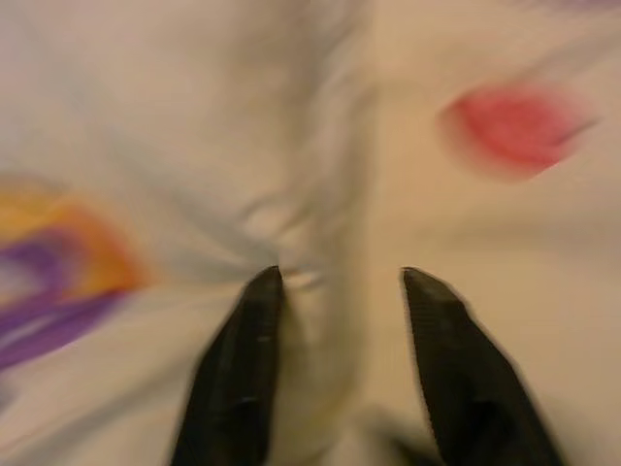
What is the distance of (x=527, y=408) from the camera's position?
69 mm

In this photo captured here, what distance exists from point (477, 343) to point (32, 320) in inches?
5.21

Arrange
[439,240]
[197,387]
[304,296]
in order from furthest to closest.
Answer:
[439,240] → [304,296] → [197,387]

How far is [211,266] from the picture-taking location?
118 mm

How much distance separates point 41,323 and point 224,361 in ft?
0.278

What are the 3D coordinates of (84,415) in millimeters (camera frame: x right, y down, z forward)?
(-57, 47, 99)

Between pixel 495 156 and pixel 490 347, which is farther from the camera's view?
pixel 495 156

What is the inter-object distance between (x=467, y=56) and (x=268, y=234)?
0.619 feet

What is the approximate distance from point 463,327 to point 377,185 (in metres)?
0.109

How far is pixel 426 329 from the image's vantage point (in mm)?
92

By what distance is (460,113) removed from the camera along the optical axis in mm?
216

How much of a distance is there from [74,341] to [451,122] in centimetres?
19.7

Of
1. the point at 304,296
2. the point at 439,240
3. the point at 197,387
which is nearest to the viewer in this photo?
the point at 197,387

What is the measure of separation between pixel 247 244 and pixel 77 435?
6.3 cm

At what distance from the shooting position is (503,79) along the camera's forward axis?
0.227m

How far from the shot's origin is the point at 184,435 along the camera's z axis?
0.068 m

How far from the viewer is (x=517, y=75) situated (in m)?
0.228

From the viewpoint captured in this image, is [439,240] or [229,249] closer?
[229,249]

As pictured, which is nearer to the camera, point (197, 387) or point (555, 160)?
point (197, 387)

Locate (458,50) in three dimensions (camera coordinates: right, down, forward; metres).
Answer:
(0.089, -0.107, 0.236)

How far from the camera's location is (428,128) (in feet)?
0.691

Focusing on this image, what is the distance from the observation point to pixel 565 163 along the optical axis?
0.660ft

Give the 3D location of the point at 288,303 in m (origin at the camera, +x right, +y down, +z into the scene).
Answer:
(-0.006, 0.021, 0.111)
